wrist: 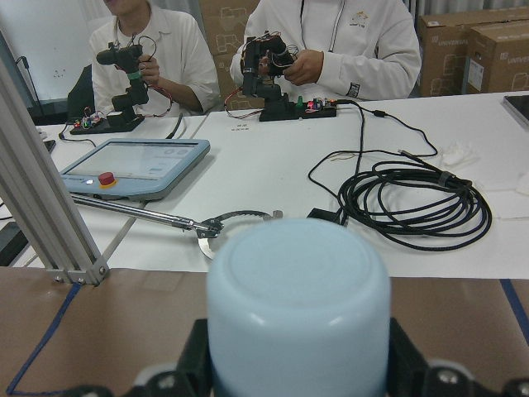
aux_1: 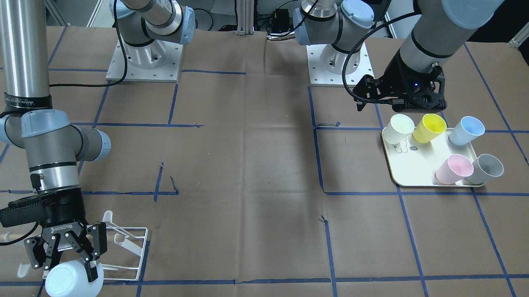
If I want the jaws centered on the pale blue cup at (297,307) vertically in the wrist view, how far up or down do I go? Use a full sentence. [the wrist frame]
In the tool frame, the up-or-down offset from the tool line to the pale blue cup at (297,307) is 35 millimetres up.
